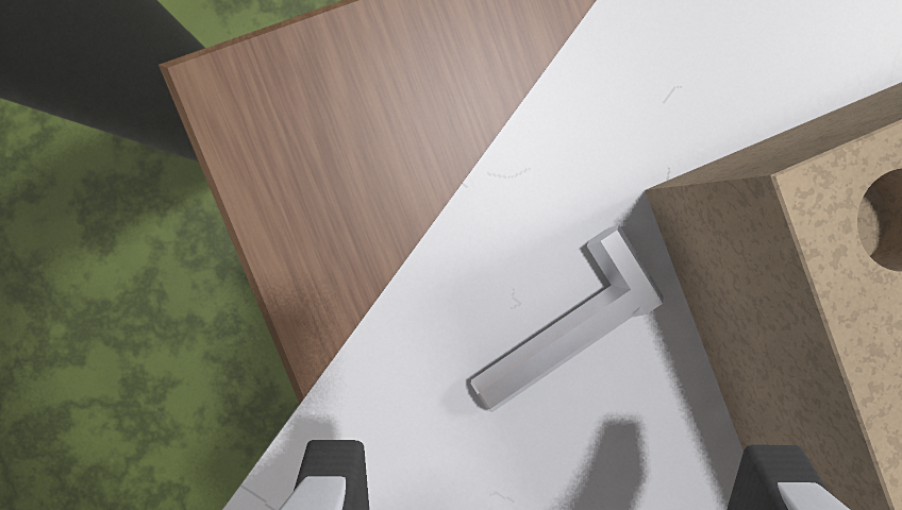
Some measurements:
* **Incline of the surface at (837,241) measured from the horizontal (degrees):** 0°
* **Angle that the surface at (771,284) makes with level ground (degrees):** 90°
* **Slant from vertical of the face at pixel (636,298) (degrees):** 90°
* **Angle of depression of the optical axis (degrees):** 83°
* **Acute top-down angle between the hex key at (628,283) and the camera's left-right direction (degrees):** 33°
